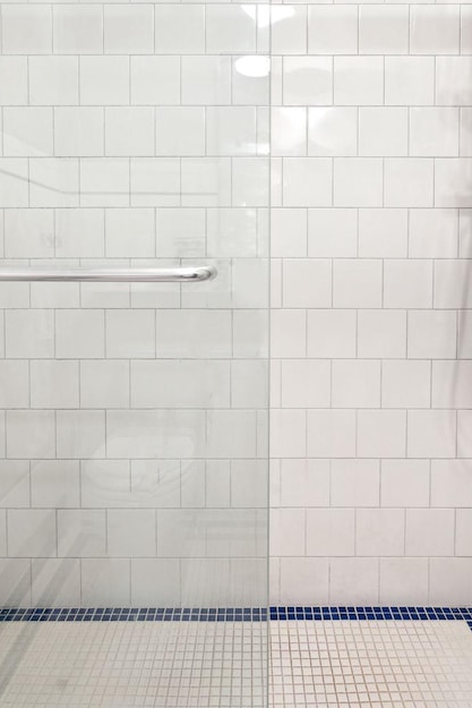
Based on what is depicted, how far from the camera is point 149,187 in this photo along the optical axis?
3.19 feet

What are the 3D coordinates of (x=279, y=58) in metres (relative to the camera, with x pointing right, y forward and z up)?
(0.14, 1.84, 0.93)

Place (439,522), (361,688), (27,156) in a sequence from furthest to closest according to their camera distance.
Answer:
(439,522), (361,688), (27,156)

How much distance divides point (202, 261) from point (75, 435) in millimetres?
358

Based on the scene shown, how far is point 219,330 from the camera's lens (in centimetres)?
102

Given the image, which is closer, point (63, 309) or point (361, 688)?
point (63, 309)

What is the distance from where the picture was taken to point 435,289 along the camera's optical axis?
1.92 meters

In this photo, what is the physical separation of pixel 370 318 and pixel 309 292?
8.4 inches

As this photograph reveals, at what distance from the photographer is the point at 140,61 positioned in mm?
943

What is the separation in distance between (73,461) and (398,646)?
1.28 m

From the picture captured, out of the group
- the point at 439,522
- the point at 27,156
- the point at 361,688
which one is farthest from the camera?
the point at 439,522

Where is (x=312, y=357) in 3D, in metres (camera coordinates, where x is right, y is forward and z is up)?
(0.25, 1.96, -0.01)

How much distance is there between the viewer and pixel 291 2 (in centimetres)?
181

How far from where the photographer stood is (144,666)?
1043 millimetres

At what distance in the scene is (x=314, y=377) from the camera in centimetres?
197

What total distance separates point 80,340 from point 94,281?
100 millimetres

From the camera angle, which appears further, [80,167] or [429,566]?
[429,566]

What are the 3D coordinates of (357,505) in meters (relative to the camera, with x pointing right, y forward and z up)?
(0.39, 2.01, -0.49)

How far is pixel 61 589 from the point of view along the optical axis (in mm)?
1052

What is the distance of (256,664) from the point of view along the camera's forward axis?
108 centimetres

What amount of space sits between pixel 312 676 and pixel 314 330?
3.18 ft

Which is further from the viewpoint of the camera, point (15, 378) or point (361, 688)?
point (361, 688)

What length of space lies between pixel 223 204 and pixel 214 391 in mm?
313
